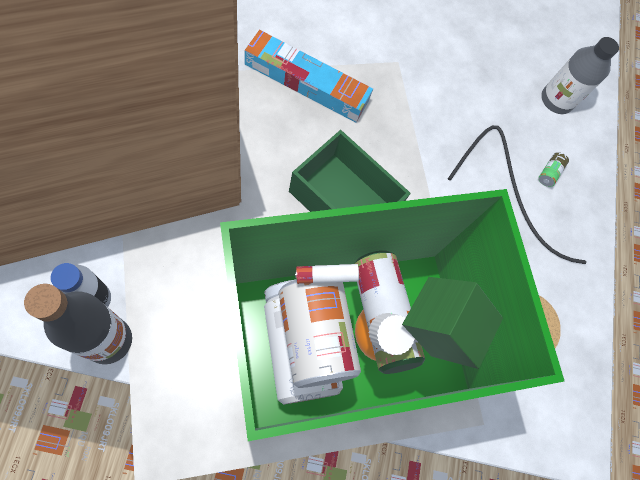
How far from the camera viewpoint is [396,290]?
2.004 ft

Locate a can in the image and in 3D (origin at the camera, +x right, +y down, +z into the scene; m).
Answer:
(386,299), at (0.074, 0.066, 0.604)

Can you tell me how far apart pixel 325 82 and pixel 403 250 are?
0.283 metres

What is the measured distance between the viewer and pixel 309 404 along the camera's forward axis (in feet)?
2.244

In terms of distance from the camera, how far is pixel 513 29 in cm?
93.0

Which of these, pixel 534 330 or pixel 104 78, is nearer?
pixel 104 78

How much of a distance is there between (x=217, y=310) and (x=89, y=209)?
7.96 inches

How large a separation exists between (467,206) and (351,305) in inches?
8.98

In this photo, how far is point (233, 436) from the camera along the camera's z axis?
26.12 inches

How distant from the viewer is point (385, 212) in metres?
0.552

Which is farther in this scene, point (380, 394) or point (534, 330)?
point (380, 394)

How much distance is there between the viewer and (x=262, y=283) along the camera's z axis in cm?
72.6

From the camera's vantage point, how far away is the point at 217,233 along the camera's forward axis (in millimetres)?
744

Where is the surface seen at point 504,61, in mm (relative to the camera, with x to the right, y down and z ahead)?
(309, -299, 905)

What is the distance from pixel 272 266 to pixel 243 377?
0.707 feet

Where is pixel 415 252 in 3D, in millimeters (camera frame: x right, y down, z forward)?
(129, 17, 730)

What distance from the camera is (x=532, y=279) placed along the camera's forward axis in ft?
1.776

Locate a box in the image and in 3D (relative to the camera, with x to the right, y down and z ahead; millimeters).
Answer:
(307, 76), at (-19, -242, 802)

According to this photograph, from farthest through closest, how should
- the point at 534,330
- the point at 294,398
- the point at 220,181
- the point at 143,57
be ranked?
the point at 220,181 → the point at 294,398 → the point at 534,330 → the point at 143,57
